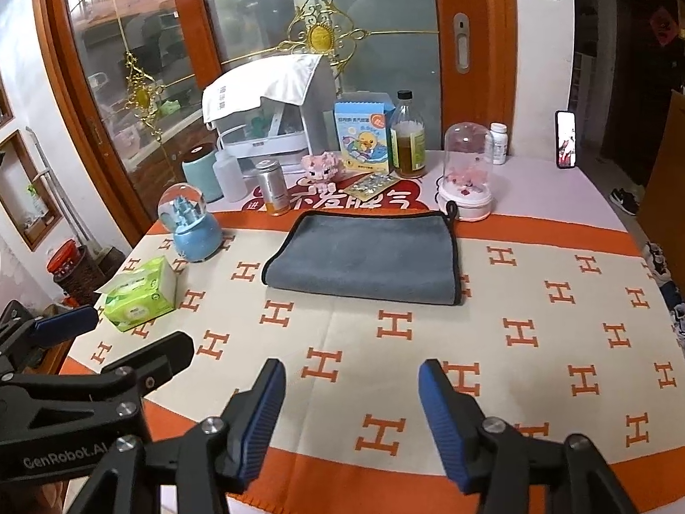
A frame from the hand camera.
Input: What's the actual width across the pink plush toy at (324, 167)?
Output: 7.3 cm
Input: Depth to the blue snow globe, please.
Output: 51.5 cm
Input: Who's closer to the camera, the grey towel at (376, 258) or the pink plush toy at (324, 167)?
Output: The grey towel
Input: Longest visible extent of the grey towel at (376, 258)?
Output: 29.3 cm
